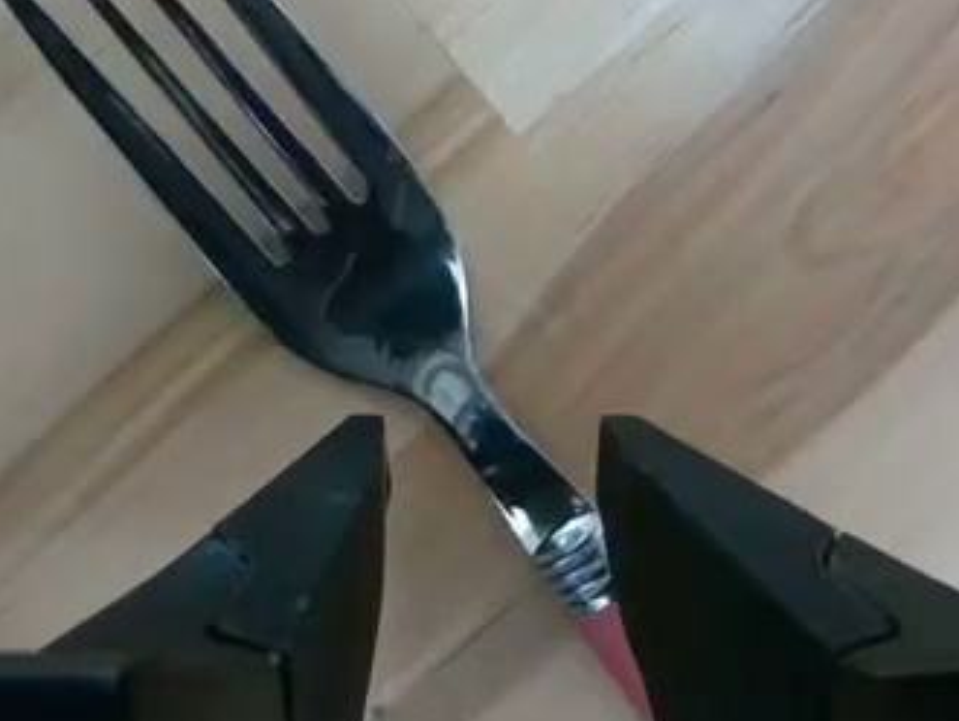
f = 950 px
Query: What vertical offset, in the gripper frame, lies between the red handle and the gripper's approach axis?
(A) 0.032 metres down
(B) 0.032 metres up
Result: A
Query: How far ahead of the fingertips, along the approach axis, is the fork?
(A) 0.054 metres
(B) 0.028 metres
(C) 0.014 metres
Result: C
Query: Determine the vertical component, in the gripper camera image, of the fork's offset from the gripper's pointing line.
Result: 0.014 metres up
